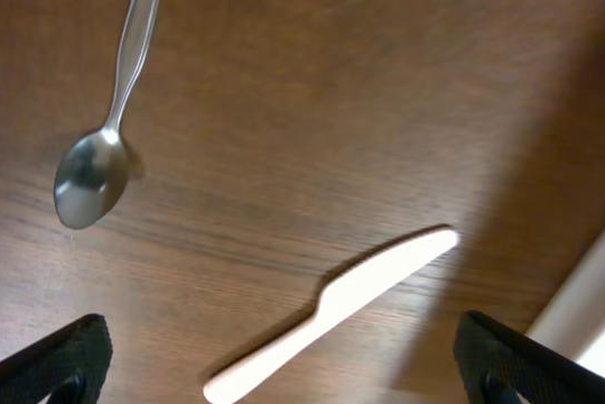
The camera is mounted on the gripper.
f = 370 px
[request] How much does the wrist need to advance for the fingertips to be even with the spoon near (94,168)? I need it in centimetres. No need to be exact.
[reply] 7 centimetres.
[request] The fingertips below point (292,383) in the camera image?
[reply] No.
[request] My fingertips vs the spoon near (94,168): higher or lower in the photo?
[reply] Lower.
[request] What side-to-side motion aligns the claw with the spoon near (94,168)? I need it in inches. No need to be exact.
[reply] Left 3 inches.
